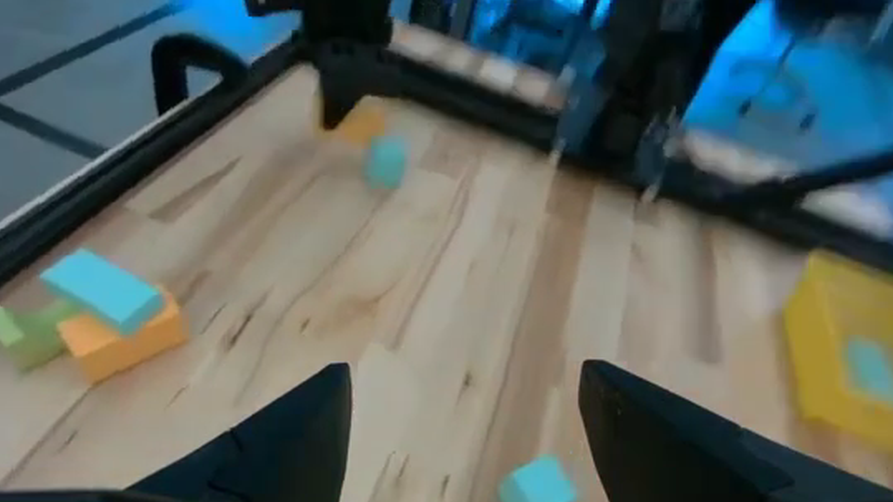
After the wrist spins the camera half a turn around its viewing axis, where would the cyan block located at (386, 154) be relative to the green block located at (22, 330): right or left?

left

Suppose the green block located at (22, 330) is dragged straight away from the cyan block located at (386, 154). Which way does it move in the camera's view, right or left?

left

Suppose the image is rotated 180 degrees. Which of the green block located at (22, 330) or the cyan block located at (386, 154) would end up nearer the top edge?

the green block

